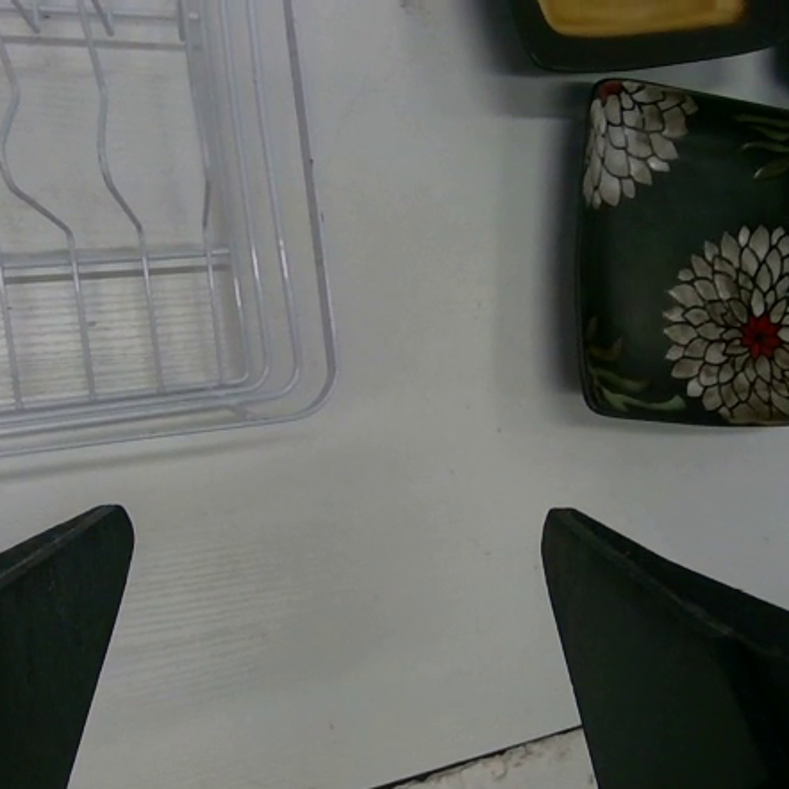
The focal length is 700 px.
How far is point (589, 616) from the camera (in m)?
0.120
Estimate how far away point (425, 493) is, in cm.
39.8
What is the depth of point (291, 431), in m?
0.370
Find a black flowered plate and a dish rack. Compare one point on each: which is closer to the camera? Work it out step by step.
Black flowered plate: at (713, 191), depth ≈ 42.7 cm
Dish rack: at (113, 307), depth ≈ 33.8 cm
Compare the depths: 33.8 < 42.7
Closer to the camera: dish rack
